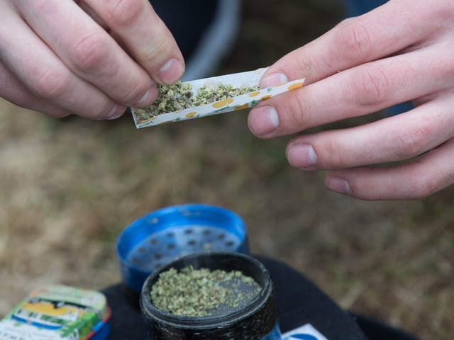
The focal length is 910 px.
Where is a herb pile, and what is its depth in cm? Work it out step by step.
Location: (188, 98)
Edges: (134, 108), (256, 86)
Apparent size = sqrt((256 - 134)^2 + (108 - 86)^2) = 124 px
Actual size: about 5.3 cm
Distance from the camera = focal length * actual size / apparent size = 910 * 5.3 / 124 = 38.9 cm
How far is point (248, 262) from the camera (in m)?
0.383
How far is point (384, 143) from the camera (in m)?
0.387
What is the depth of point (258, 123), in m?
0.400
